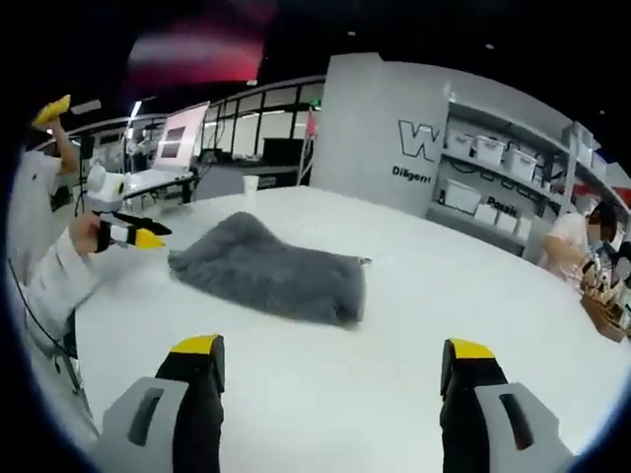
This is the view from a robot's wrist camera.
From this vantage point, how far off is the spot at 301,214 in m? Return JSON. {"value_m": 0.71}
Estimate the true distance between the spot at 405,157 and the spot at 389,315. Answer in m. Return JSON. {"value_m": 2.55}
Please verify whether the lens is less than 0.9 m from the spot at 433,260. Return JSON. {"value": true}
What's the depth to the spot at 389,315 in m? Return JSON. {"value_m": 0.31}
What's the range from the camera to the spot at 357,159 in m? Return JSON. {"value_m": 2.63}
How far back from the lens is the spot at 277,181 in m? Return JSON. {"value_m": 2.63}
